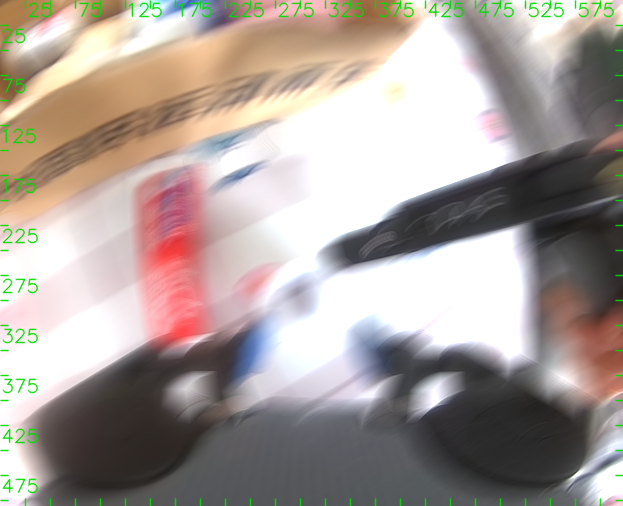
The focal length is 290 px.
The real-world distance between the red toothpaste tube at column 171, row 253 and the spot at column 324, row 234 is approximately 11 centimeters.
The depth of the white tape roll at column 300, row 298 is 20 centimeters.
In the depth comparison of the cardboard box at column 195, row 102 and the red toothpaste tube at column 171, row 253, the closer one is the cardboard box.
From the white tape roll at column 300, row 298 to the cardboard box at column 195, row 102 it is 15 centimeters.
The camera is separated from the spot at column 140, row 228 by 18 centimeters.
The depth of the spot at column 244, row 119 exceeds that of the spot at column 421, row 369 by 11 centimeters.
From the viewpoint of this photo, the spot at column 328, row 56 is 15 centimeters away.
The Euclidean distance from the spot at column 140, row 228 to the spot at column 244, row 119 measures 11 centimeters.
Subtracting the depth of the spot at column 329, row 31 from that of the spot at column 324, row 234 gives 9 centimeters.
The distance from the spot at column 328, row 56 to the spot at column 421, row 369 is 17 centimeters.
